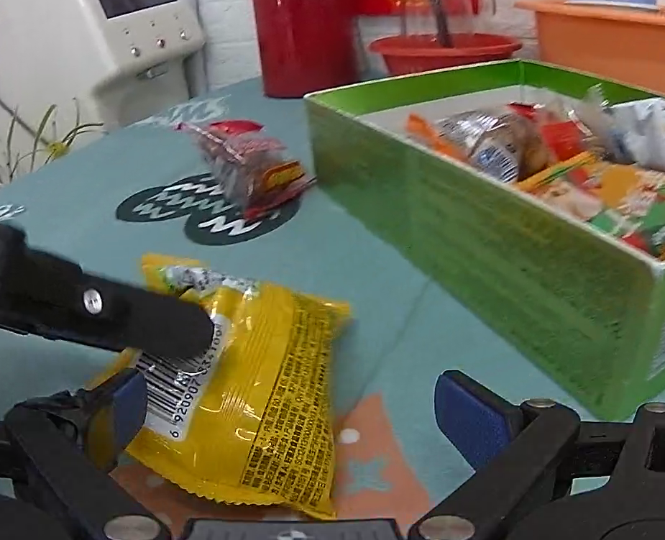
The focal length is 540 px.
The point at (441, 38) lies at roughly 60.0 centimeters from the camera.
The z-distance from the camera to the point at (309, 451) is 15.5 centimeters.
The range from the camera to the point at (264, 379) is 16.0 centimeters.
